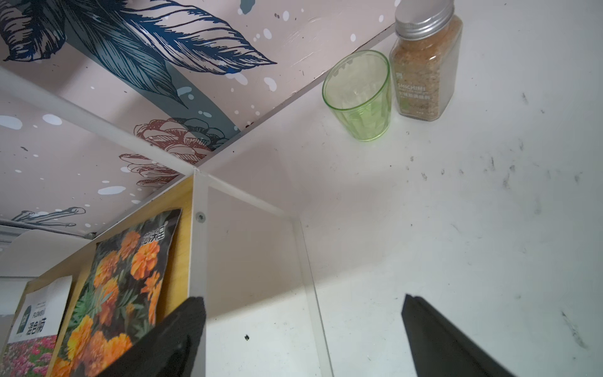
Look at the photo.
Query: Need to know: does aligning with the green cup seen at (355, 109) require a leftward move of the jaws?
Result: No.
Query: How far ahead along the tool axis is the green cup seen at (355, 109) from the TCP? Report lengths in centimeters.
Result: Roughly 16.6 centimeters.
